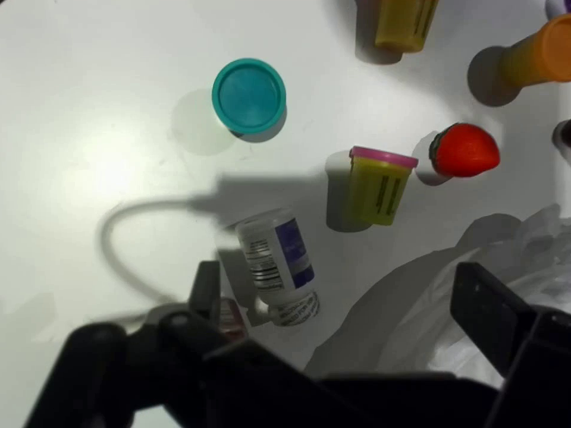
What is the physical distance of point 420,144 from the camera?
0.38 meters

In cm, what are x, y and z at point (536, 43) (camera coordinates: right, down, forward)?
(19.0, -13.0, 34.8)

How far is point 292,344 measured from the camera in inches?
14.62

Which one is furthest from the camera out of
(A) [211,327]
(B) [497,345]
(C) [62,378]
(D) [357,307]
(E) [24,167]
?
(D) [357,307]

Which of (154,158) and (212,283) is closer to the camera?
(212,283)

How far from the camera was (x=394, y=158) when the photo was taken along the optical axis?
32.8 cm

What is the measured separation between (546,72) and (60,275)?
40.8 cm

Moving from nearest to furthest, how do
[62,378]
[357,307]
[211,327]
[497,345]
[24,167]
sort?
1. [62,378]
2. [211,327]
3. [497,345]
4. [24,167]
5. [357,307]

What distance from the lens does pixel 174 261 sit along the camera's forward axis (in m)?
0.35

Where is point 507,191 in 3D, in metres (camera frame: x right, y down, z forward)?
(0.196, -0.020, 0.404)

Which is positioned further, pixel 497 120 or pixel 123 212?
pixel 497 120

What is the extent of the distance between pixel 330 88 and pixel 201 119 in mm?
109

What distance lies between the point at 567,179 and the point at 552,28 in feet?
0.46

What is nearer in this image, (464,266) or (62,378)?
(62,378)

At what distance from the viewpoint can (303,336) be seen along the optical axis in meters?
0.37

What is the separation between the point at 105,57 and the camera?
0.33 metres

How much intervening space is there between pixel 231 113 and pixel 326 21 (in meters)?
0.13

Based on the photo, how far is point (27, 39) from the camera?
31.3cm

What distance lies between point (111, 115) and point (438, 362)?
296 mm

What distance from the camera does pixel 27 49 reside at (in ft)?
1.03

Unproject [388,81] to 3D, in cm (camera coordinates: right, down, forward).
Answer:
(8.5, -11.1, 37.4)

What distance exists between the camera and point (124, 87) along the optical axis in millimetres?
331

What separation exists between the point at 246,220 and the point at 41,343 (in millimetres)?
188
